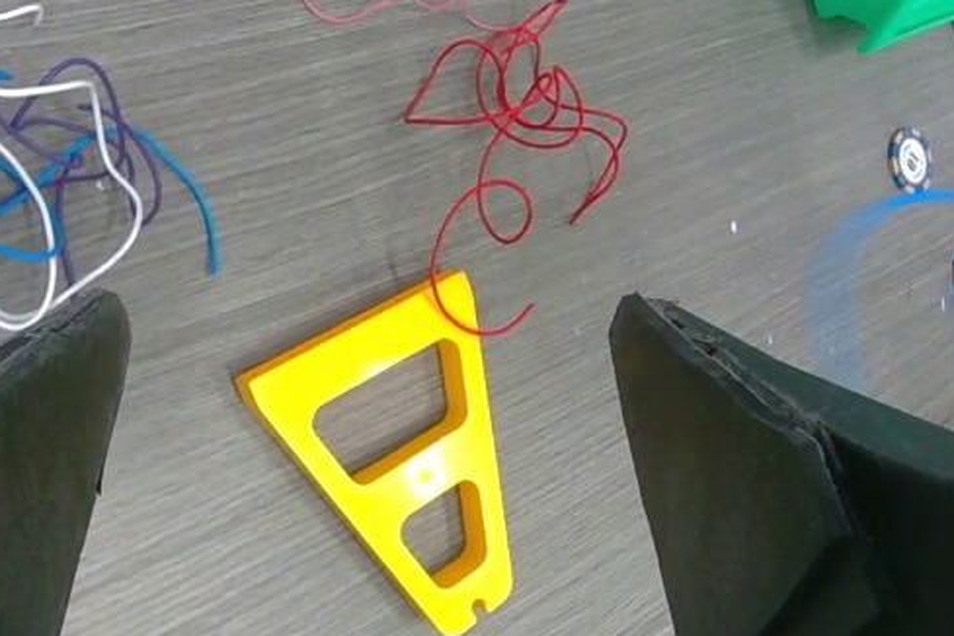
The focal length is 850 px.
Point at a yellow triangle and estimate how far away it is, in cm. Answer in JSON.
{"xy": [447, 461], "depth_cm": 31.9}
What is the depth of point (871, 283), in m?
0.48
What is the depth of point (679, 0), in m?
0.42
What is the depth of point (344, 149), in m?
0.33
